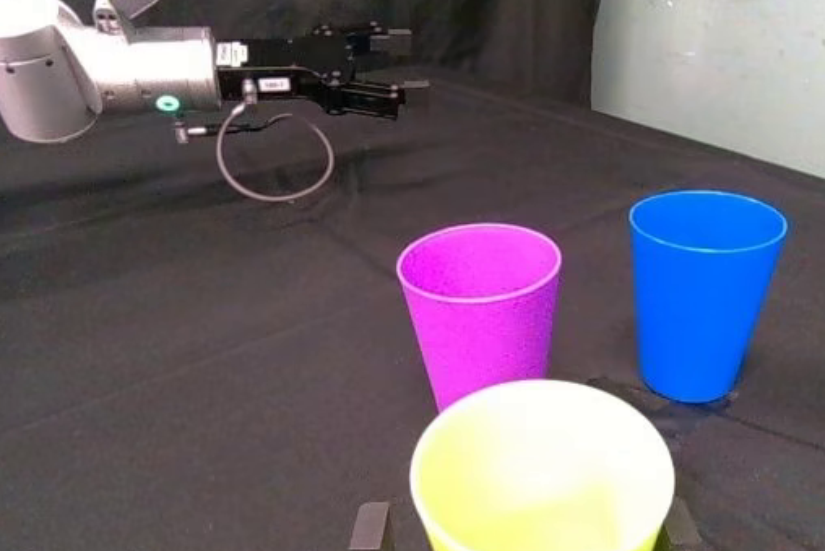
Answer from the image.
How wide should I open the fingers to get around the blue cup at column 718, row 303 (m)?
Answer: About 0.051 metres across.
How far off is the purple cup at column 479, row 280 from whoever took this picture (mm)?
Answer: Around 284 millimetres.
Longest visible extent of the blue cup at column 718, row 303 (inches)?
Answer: Approximately 3.8 inches.
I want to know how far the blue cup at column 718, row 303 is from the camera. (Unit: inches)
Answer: 10.0 inches.
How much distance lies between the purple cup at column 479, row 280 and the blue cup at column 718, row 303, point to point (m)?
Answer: About 0.100 metres.
